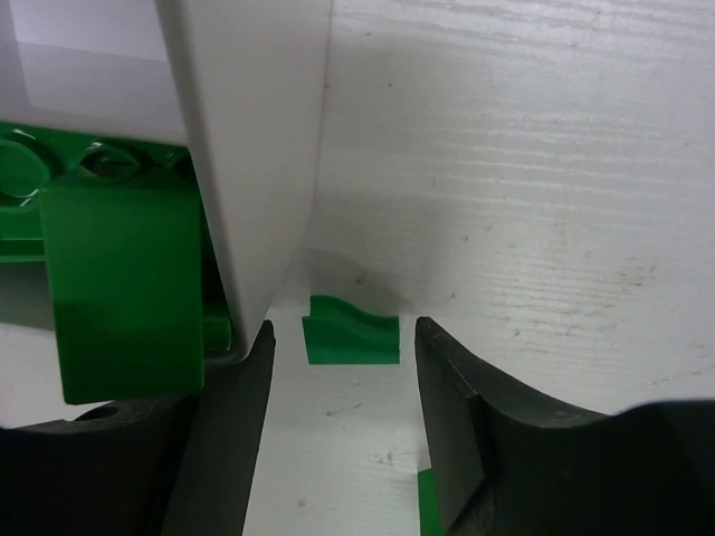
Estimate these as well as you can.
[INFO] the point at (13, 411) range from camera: 19.8 centimeters
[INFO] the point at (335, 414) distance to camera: 18.2 centimeters
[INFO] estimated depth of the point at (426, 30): 11.8 centimeters
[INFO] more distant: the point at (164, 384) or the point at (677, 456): the point at (164, 384)
